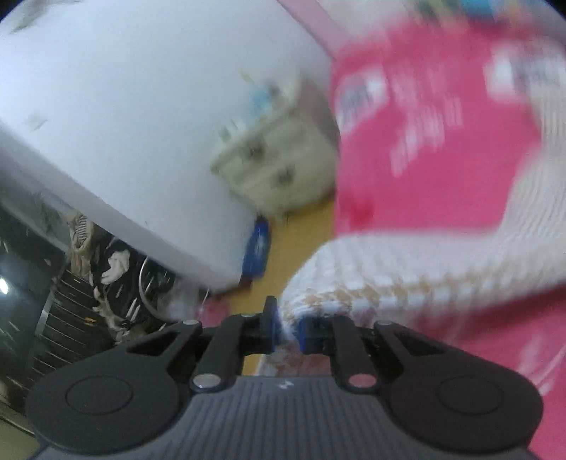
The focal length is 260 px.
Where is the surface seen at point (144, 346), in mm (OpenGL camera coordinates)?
(-48, -35, -77)

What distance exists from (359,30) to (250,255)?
3.856ft

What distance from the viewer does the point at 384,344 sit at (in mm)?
81

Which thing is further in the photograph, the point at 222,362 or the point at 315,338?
the point at 315,338

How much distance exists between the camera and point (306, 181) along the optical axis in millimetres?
1126

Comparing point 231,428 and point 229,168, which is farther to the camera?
point 229,168

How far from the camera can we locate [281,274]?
124.2 centimetres

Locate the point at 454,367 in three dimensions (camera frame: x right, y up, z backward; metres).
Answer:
(0.048, -0.035, -0.058)

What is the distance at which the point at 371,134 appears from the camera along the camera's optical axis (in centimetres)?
46.0

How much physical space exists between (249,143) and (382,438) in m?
1.052

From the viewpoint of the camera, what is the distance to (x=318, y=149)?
0.974 metres

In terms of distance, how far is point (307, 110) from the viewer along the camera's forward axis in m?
0.890

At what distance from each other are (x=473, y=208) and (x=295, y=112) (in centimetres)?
76.3

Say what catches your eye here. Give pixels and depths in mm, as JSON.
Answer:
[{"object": "dresser", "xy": [276, 159], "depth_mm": 1038}]

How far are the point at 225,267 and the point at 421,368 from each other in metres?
1.318

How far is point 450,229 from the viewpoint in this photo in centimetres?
26.4

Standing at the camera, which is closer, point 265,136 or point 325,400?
point 325,400

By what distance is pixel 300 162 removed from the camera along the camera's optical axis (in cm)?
104.0
